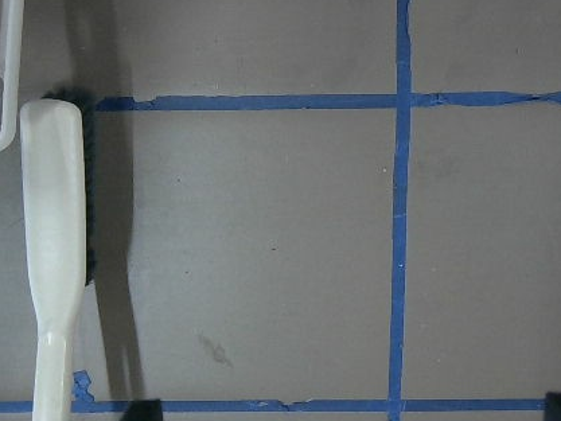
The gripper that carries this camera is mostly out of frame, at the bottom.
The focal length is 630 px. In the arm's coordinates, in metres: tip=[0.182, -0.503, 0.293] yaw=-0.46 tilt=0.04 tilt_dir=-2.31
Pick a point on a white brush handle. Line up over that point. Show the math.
White brush handle: at (53, 152)
Going straight down, the gripper lands at: (324, 203)
Offset right in the picture: about -0.172 m
Offset up in the picture: about 0.048 m
Picture right, in the arm's axes = (cos(yaw), sin(yaw)) = (cos(-0.46), sin(-0.46)) = (0.896, -0.444)
Picture up, in the arm's axes = (-sin(yaw), cos(yaw)) = (0.444, 0.896)
Move = offset right * picture right + offset up * picture up = -0.172 * (0.896, -0.444) + 0.048 * (0.444, 0.896) = (-0.133, 0.119) m
Target = tip + move = (0.182, -0.503) + (-0.133, 0.119) = (0.049, -0.384) m
Distance to move = sqrt((-0.133)^2 + 0.119^2) = 0.178 m
Lined up before moving (within 0.02 m)? 0.178 >= 0.02, so no
